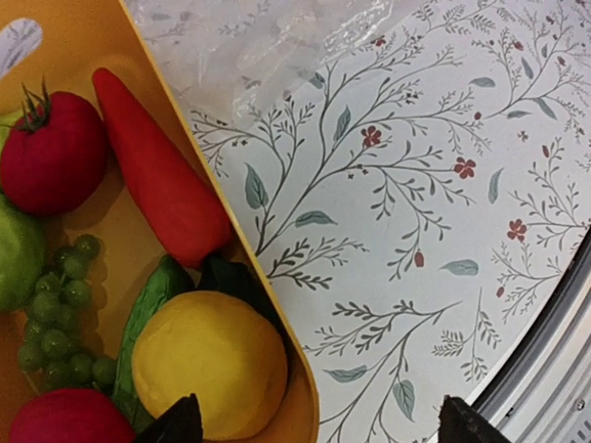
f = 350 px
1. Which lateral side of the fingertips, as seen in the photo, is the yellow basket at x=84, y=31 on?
Left.
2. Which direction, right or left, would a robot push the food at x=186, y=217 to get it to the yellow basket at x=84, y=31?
Left.
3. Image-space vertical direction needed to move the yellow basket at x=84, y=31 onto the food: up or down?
Down.
